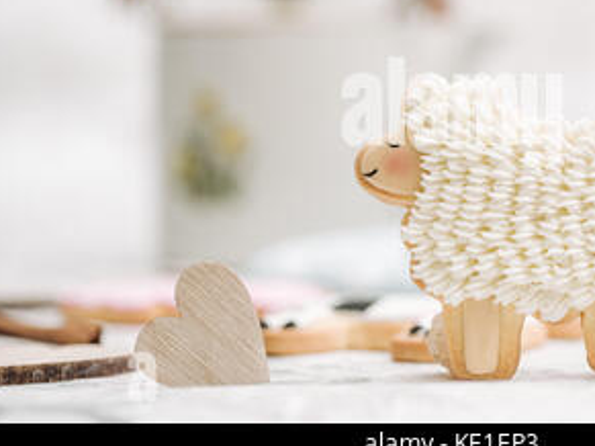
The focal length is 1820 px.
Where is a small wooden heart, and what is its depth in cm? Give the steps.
Location: (205, 334)
Opposite edges: (158, 381), (248, 293)
Size in pixels = sqrt((248 - 158)**2 + (381 - 293)**2) = 126 px
Real size ~ 3.3 cm
Depth = focal length * real size / size in pixels = 1820 * 3.3 / 126 = 47.7 cm
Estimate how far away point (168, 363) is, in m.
0.475
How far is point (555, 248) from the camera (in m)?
0.470
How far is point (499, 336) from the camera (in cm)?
48.4
